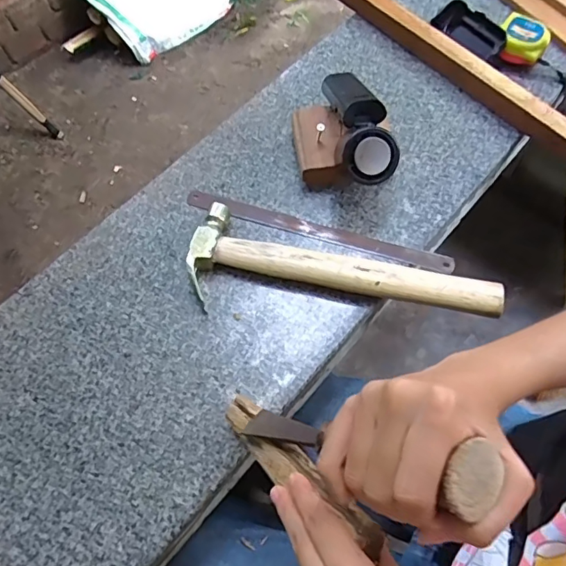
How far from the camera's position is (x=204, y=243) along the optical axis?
513mm

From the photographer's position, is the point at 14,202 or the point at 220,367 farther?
the point at 14,202

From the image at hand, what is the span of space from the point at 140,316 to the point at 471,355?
332 millimetres

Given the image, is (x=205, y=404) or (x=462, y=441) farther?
(x=205, y=404)

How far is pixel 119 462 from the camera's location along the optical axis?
1.460 feet

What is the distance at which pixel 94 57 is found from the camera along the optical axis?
2116mm

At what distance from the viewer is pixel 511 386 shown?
0.295m

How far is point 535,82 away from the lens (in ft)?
2.086

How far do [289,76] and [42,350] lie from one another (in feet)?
1.498

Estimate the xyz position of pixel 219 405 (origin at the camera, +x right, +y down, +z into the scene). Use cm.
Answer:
(-6.1, 11.6, 46.5)

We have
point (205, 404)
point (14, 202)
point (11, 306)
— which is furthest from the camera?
point (14, 202)

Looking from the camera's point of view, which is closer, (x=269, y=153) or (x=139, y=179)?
(x=269, y=153)

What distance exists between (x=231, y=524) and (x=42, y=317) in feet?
0.974

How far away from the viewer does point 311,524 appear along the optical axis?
28.9 centimetres

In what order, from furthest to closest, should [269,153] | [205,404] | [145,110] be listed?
[145,110], [269,153], [205,404]

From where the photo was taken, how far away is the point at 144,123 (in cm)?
197.5

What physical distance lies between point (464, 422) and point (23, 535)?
1.276 ft

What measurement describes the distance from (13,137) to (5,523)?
1923mm

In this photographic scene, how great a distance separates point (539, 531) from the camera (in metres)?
0.349

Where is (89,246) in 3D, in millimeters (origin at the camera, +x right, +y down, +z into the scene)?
(-217, -41, 548)

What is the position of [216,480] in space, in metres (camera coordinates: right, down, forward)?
(-0.059, 0.175, 0.435)

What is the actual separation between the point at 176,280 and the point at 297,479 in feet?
0.888

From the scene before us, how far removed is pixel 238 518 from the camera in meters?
0.532
